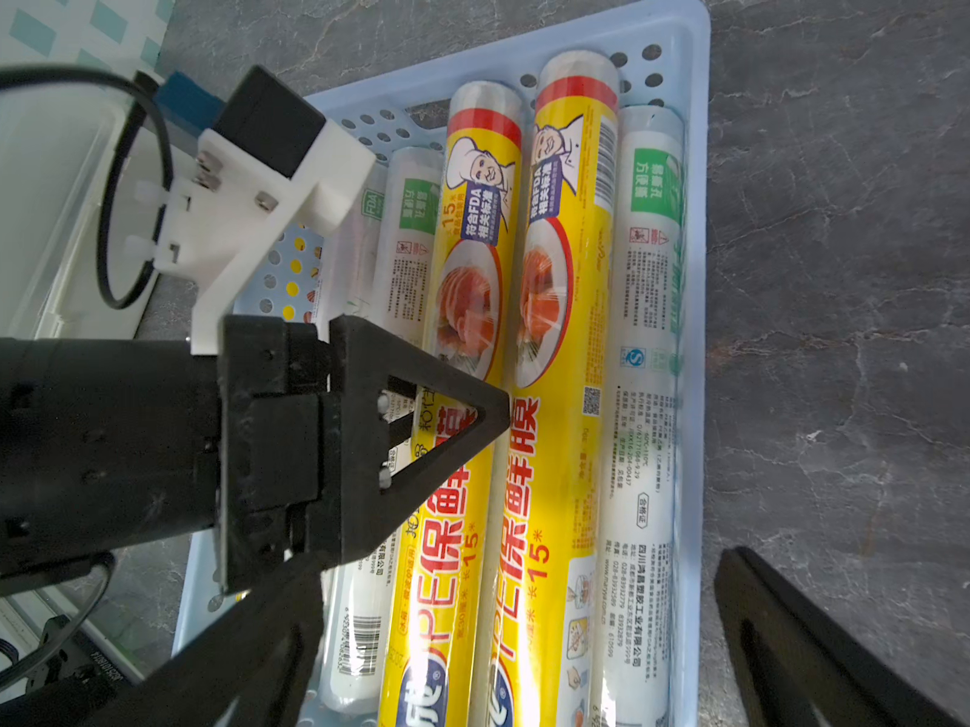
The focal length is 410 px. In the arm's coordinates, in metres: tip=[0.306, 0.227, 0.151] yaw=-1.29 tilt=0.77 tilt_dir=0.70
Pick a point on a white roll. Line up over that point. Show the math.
White roll: at (636, 468)
Spot straight below the gripper: (584, 533)
Offset right in the image ≈ 0.018 m
Offset up in the image ≈ 0.023 m
Image right, in the arm's axes = (cos(yaw), sin(yaw)) = (cos(-1.29), sin(-1.29)) = (0.277, -0.961)
Image up, in the arm's axes = (-sin(yaw), cos(yaw)) = (0.961, 0.277)
Move = offset right × image right + offset up × image up = 0.018 × (0.277, -0.961) + 0.023 × (0.961, 0.277) = (0.027, -0.011) m
Target = tip + move = (0.306, 0.227) + (0.027, -0.011) = (0.333, 0.216) m
Length of the move = √(0.027² + (-0.011)²) = 0.029 m
Lined up to begin with (within 0.02 m)? 0.029 ≥ 0.02, so no
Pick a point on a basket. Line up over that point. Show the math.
Basket: at (653, 36)
Spot straight below the gripper: (584, 533)
Offset right in the image ≈ 0.039 m
Offset up in the image ≈ 0.193 m
Image right, in the arm's axes = (cos(yaw), sin(yaw)) = (cos(-1.29), sin(-1.29)) = (0.277, -0.961)
Image up, in the arm's axes = (-sin(yaw), cos(yaw)) = (0.961, 0.277)
Move = offset right × image right + offset up × image up = 0.039 × (0.277, -0.961) + 0.193 × (0.961, 0.277) = (0.196, 0.016) m
Target = tip + move = (0.306, 0.227) + (0.196, 0.016) = (0.502, 0.243) m
Length of the move = √(0.196² + 0.016²) = 0.197 m
Lined up to begin with (within 0.02 m)? 0.197 ≥ 0.02, so no
